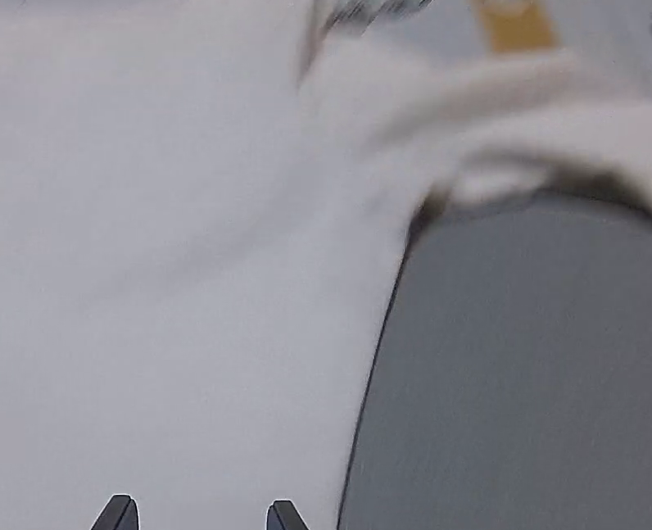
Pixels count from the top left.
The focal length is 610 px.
> what's the real distance the spot at <430, 520> to the white long-sleeved shirt at <11, 313>
Report lengths in mm. No need to be exact. Return JSON.
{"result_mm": 211}
> Please report the distance between the lens and the white long-sleeved shirt at <11, 313>. Report lengths in mm. No need to be exact. Return JSON.
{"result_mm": 261}
> Of the spot at <399, 353> and the spot at <649, 37>, which lies nearer to the camera? Return JSON.
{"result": "spot at <399, 353>"}
> What's the as-the-crow-flies distance from the spot at <435, 508> to the spot at <399, 353> in mm? No need to be exact. Return JSON.
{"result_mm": 72}
> how far away is the spot at <613, 282> from the camera in this shot
Report lengths in mm. No need to be exact. Return JSON.
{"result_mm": 311}
> Compute the depth difference, the spot at <124, 256> minus the spot at <435, 508>. Report lengths in mm. No need to be exact. Return JSON.
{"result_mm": 51}
